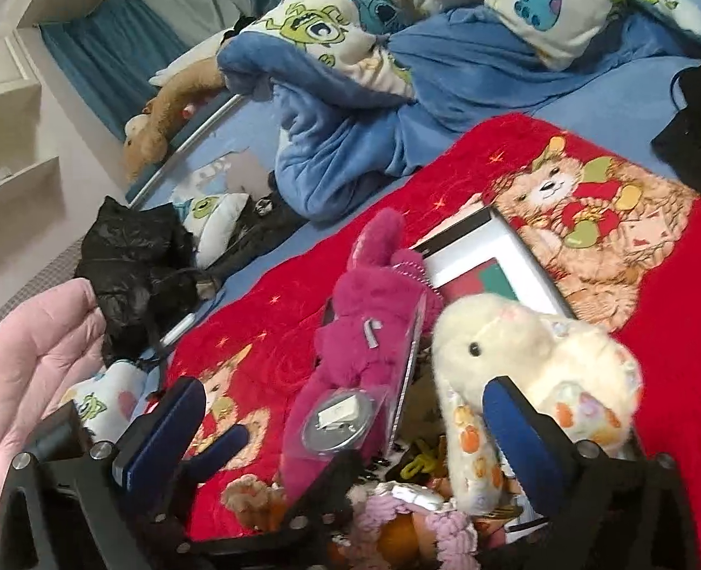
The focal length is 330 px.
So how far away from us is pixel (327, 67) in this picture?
Somewhere near 57.0 centimeters.
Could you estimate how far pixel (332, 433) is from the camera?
19.3 centimeters.
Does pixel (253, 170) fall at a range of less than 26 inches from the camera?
no
